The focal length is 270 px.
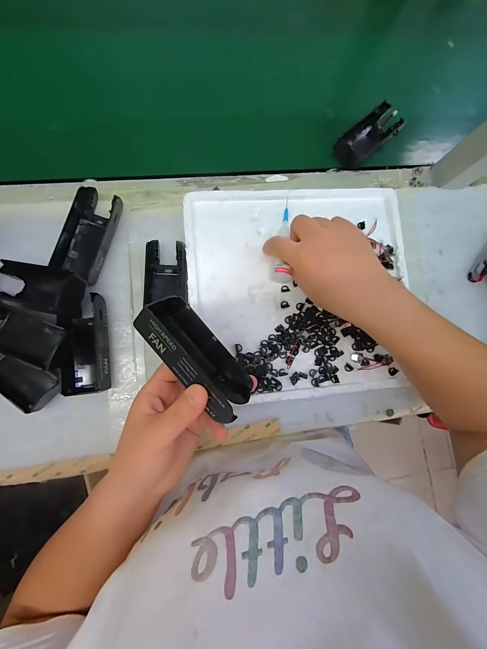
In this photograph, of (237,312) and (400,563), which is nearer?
(400,563)

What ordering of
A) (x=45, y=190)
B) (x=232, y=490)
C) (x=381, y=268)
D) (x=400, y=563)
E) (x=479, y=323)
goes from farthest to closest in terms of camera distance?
(x=479, y=323)
(x=45, y=190)
(x=381, y=268)
(x=232, y=490)
(x=400, y=563)

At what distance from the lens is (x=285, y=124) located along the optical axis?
1.784 feet

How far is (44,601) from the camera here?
0.234m

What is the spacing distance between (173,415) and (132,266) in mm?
208

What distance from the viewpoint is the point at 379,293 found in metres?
0.244

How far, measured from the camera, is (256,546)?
0.191 m

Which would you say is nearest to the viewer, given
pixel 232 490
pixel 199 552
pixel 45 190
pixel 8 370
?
pixel 199 552

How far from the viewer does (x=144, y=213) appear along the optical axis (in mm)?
337

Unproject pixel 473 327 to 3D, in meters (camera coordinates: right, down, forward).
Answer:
(0.317, 0.004, 0.371)

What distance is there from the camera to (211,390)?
19.7cm

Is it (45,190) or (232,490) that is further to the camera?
(45,190)

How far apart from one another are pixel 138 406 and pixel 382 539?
197mm

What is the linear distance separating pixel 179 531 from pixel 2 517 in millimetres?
1171

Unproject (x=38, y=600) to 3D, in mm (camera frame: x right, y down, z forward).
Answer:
(-180, 243, 237)

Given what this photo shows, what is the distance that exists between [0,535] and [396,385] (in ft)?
4.330

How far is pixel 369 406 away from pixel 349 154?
33.6 centimetres

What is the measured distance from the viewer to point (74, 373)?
0.304 meters

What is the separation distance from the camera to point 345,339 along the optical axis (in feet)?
1.091

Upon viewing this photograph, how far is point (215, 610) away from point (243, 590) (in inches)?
0.78

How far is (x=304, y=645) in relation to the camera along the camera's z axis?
0.157m

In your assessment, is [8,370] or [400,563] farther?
[8,370]

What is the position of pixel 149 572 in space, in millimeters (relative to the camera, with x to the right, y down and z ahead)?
(-64, 170, 184)
